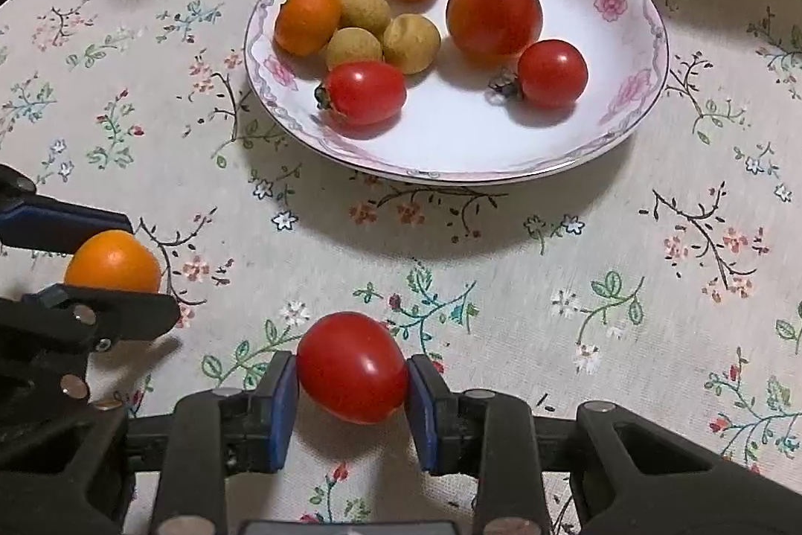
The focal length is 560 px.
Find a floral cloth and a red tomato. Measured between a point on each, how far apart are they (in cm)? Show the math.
Floral cloth: at (716, 277), depth: about 17.5 cm
Red tomato: at (353, 371), depth: about 13.2 cm
Offset across the image: about 13.9 cm
Depth offset = 17.5 - 13.2 = 4.3 cm
Total distance = sqrt(offset across the image^2 + depth offset^2) = sqrt(13.9^2 + 4.3^2) = 14.5 cm
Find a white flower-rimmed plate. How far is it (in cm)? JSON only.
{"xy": [456, 132], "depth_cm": 21.8}
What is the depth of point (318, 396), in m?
0.14
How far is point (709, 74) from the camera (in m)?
0.22
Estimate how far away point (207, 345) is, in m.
0.20
